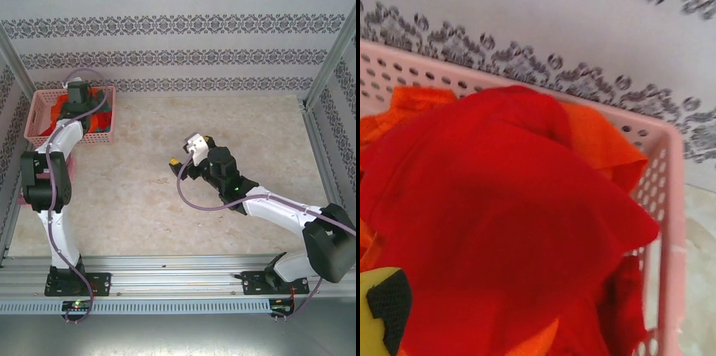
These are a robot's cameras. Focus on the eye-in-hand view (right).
Distance of the red t-shirt at x=501, y=215 from the gripper fingertips? Roughly is fine. -> 8 cm
In this image, how far are the gripper's fingertips from the orange t-shirt at x=597, y=141? Roughly is fine. -> 14 cm
